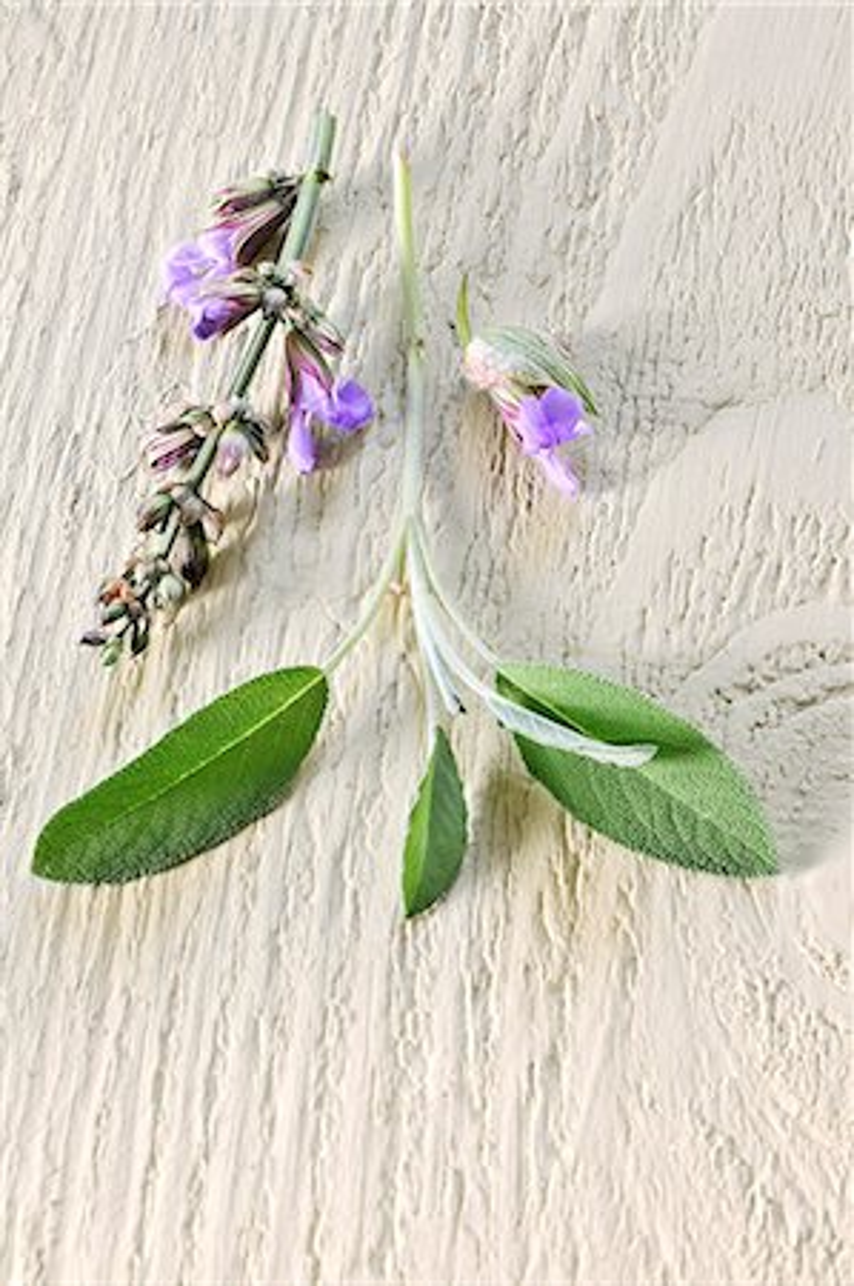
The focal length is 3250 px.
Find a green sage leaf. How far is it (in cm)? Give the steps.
Location: (189, 784)
Endpoints: (49, 878), (327, 693)
Apparent span = sqrt((327 - 49)**2 + (878 - 693)**2) = 334 px
Actual span ~ 5.2 cm
Distance from the camera = focal length * actual span / apparent span = 3250 * 5.2 / 334 = 50.6 cm
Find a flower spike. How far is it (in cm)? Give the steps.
Location: (232, 421)
Endpoints: (141, 650), (324, 112)
Apparent span = sqrt((324 - 141)**2 + (650 - 112)**2) = 568 px
Actual span ~ 9.6 cm
Distance from the camera = focal length * actual span / apparent span = 3250 * 9.6 / 568 = 54.9 cm
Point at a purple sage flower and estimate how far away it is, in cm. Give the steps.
Location: (532, 395)
Endpoints: (492, 330), (578, 492)
Apparent span = sqrt((578 - 492)**2 + (492 - 330)**2) = 183 px
Actual span ~ 3.1 cm
Distance from the camera = focal length * actual span / apparent span = 3250 * 3.1 / 183 = 55.1 cm
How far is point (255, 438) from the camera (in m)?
0.550
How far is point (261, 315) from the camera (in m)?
0.566
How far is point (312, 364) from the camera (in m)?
0.554
